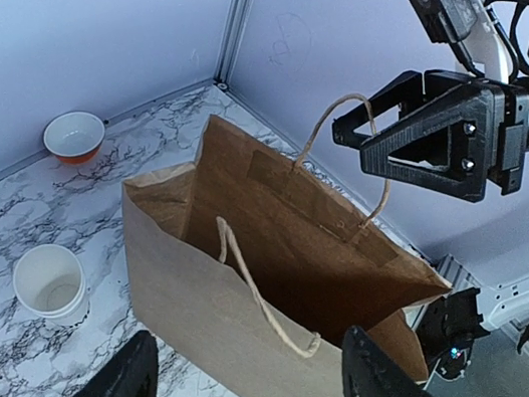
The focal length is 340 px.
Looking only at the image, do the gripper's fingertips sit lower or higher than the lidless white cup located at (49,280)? lower
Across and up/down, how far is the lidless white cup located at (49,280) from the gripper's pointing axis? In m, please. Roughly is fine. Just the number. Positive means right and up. [-0.26, -0.20]
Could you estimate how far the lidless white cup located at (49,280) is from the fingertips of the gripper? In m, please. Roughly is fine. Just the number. 0.40
